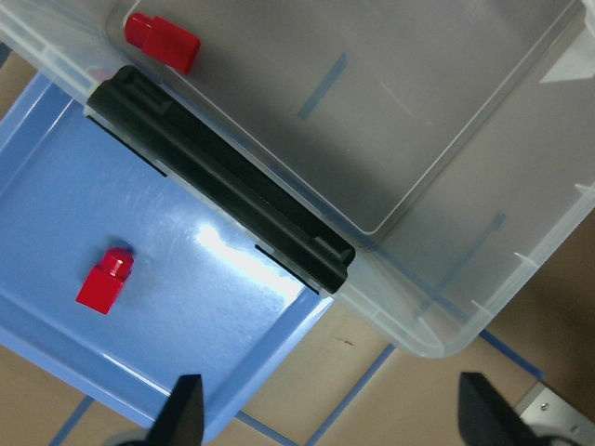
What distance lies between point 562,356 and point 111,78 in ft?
1.879

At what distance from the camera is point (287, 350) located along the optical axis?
444 millimetres

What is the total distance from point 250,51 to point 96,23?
0.441 feet

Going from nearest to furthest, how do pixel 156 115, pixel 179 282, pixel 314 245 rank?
pixel 156 115, pixel 314 245, pixel 179 282

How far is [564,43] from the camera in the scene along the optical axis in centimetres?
42.4

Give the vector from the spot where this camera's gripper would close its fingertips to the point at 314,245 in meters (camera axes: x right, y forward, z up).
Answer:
(-0.003, 0.110, 0.044)

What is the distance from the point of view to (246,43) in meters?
0.394

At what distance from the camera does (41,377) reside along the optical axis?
17.32 inches

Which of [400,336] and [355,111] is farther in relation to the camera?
[355,111]

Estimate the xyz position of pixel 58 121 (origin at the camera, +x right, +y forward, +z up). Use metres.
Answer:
(-0.219, 0.387, 0.092)

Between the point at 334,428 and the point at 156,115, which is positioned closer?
the point at 156,115

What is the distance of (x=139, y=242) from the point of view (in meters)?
0.422

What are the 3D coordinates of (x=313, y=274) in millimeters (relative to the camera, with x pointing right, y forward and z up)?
(8, 270, -33)

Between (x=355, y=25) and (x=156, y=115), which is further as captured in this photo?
(x=355, y=25)

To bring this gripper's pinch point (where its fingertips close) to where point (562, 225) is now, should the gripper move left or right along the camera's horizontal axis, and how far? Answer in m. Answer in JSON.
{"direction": "right", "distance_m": 0.170}

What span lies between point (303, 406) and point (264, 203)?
12.67 inches

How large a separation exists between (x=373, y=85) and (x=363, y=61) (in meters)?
0.024

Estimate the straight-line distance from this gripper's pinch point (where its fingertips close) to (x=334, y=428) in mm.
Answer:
391

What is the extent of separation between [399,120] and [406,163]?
44mm

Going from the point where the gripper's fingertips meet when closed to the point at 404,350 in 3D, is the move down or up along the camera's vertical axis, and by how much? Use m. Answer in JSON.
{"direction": "down", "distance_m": 0.032}

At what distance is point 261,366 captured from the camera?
1.466 ft

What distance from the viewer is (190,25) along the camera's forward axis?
1.259ft

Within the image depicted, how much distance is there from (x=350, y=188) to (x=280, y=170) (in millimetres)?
75

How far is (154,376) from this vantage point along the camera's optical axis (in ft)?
1.495

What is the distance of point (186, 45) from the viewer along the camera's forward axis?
14.09 inches

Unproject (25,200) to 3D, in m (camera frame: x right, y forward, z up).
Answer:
(-0.256, 0.397, 0.021)

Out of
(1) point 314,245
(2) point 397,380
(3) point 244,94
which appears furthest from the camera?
(2) point 397,380
